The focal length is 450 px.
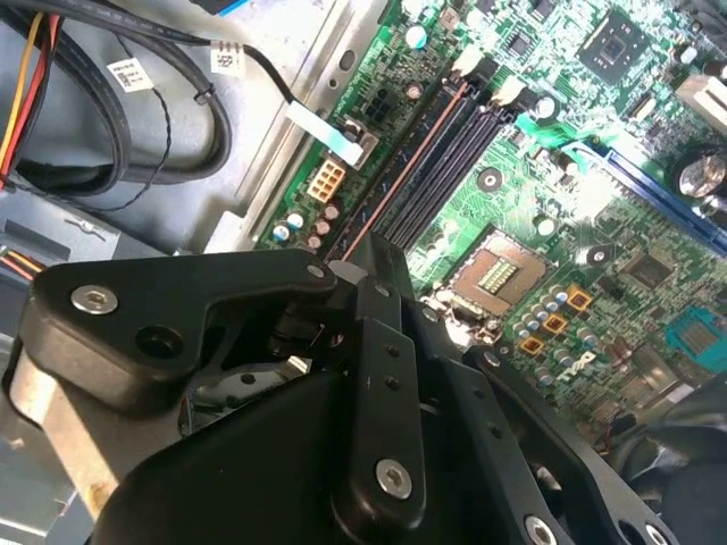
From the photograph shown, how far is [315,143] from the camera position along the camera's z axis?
206 millimetres

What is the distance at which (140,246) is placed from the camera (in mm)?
235

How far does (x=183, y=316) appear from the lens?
0.076 meters

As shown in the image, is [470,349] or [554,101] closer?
[470,349]

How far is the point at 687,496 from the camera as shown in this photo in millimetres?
198

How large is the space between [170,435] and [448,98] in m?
0.159

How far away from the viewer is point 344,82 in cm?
20.2

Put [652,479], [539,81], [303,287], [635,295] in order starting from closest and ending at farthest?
[303,287]
[539,81]
[652,479]
[635,295]

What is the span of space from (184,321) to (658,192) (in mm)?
218

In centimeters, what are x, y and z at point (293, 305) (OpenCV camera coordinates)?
(-1.6, 0.8, 10.7)

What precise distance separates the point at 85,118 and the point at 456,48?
0.174 metres

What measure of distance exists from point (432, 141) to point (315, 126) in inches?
2.07

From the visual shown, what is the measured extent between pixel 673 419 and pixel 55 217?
0.974 ft

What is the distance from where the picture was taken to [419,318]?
0.394 ft

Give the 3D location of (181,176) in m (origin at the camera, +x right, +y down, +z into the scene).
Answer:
(-0.089, -0.047, 0.220)

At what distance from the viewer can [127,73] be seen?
198 millimetres

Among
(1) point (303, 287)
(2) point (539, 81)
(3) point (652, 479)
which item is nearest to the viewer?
(1) point (303, 287)

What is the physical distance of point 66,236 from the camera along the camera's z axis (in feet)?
0.607

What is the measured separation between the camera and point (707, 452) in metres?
0.200

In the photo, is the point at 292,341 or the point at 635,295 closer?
the point at 292,341

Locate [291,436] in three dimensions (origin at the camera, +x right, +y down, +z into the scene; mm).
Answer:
(-11, 26, 71)

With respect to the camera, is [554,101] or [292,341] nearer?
[292,341]
